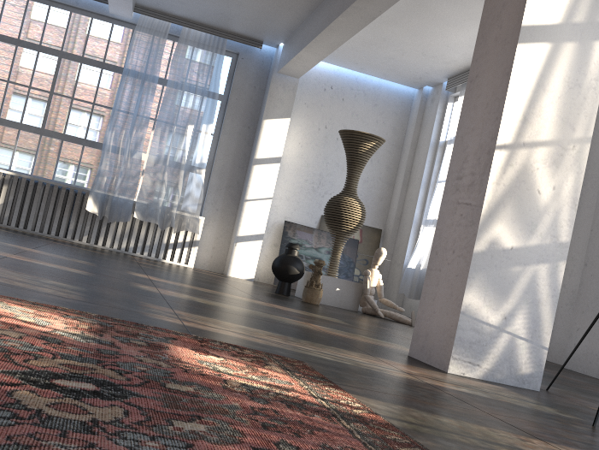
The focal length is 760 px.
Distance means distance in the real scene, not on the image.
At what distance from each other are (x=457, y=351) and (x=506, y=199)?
900 mm

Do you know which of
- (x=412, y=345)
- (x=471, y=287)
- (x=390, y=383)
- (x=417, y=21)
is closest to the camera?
(x=390, y=383)

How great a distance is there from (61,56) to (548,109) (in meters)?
9.68

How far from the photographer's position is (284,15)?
11196 mm

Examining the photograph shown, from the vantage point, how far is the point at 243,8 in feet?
37.0

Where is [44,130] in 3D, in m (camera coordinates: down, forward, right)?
(-1.53, 12.15, -4.12)

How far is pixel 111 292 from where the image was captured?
450 centimetres

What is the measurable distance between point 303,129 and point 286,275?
4142 mm

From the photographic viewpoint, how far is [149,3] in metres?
12.0

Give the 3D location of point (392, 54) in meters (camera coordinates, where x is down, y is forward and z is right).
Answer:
(-2.67, 11.90, 1.46)

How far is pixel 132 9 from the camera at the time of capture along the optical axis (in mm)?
11713

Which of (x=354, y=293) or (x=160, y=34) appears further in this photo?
(x=160, y=34)

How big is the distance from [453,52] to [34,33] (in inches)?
261

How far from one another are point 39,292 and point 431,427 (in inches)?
83.2

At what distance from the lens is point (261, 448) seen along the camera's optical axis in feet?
5.08

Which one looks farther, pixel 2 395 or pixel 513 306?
pixel 513 306

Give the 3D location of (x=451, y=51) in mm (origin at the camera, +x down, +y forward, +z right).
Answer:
(-2539, 11156, 2228)

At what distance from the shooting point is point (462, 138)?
476 cm

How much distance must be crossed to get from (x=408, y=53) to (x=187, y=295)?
723 centimetres

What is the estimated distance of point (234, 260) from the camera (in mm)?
12557

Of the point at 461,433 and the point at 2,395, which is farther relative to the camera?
the point at 461,433

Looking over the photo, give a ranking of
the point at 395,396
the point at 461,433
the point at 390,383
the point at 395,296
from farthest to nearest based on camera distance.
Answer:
the point at 395,296 → the point at 390,383 → the point at 395,396 → the point at 461,433

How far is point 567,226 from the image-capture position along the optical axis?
442 centimetres
